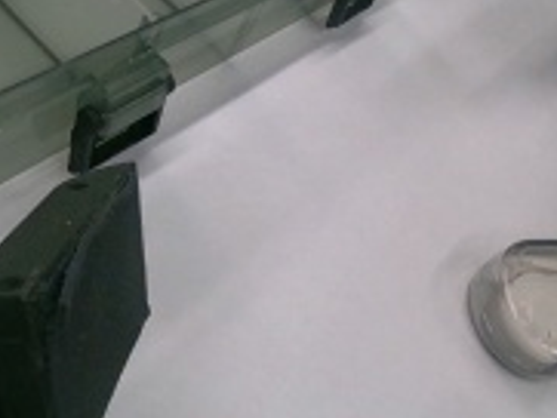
farther of the point at (4,115) and the point at (7,219):
The point at (7,219)
the point at (13,216) to the point at (23,170) dist:
1.3 cm
distance camera to the point at (293,404):
16.9 cm
depth reading for the tin at (527,308):
19.3 cm
depth reading for the point at (13,216):
16.5 cm
the point at (293,404) ↔ the tin at (527,308) distance:
7.6 cm
